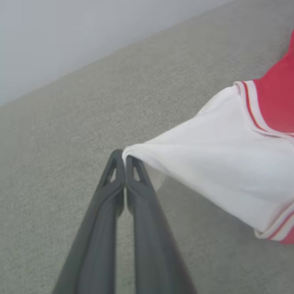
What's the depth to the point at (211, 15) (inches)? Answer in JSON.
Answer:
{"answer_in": 14.5}
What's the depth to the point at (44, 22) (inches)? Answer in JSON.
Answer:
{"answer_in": 17.3}
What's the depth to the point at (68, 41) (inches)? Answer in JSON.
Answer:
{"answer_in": 19.2}
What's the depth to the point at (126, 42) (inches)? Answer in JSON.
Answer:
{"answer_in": 21.4}
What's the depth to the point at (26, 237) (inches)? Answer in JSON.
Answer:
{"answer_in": 7.9}
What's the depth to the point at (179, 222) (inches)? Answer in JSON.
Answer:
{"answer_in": 7.1}
